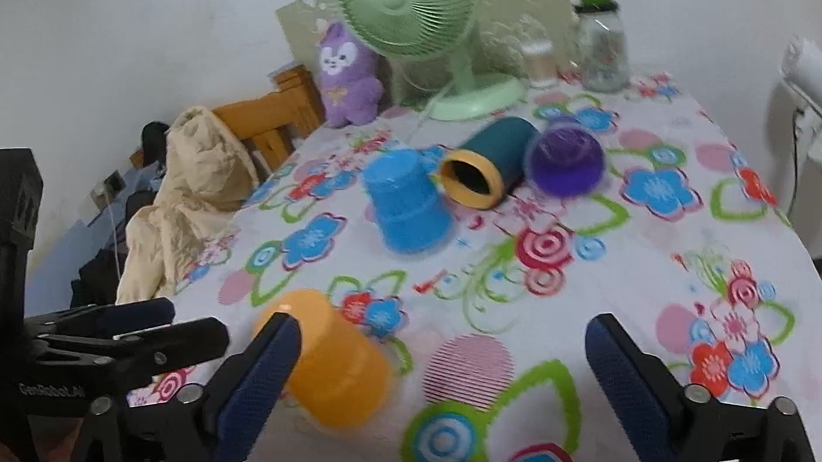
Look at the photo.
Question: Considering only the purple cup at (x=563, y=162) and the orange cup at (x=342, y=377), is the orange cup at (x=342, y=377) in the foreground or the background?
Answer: The foreground.

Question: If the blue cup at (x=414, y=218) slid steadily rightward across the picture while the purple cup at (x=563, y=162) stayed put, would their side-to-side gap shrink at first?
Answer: Yes.

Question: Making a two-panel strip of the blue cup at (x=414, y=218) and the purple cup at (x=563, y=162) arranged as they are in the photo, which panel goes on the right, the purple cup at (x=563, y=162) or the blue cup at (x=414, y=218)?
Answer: The purple cup.

